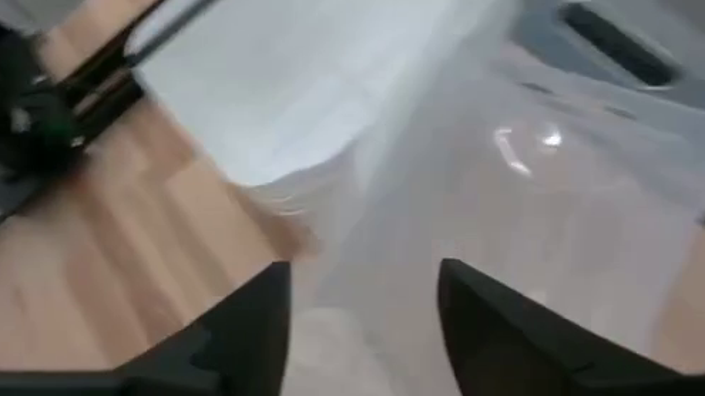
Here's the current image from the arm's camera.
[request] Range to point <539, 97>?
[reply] approximately 36.0 cm
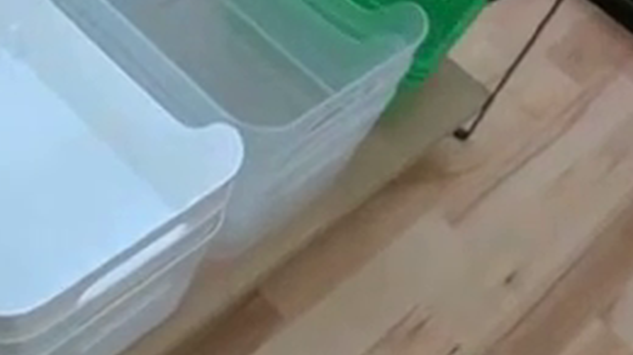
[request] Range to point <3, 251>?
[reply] approximately 40.0 cm
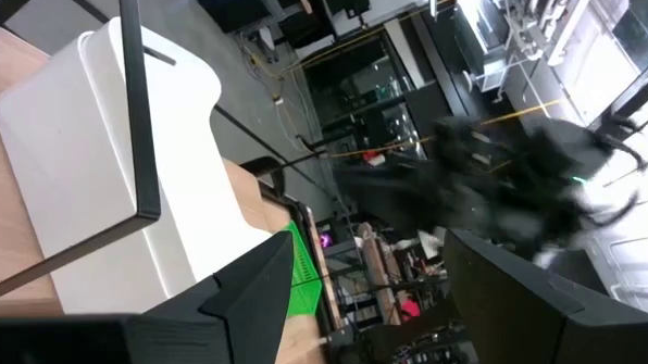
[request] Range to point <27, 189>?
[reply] approximately 23.9 cm
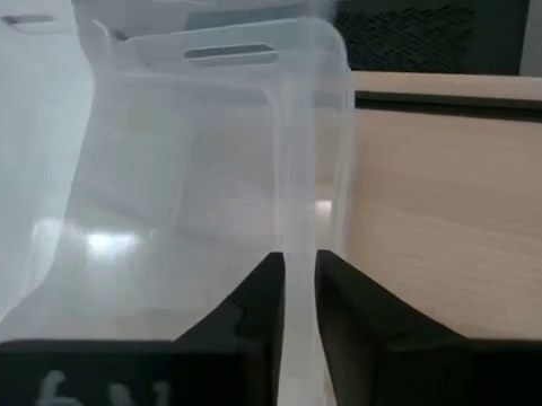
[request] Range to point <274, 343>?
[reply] approximately 6.9 cm
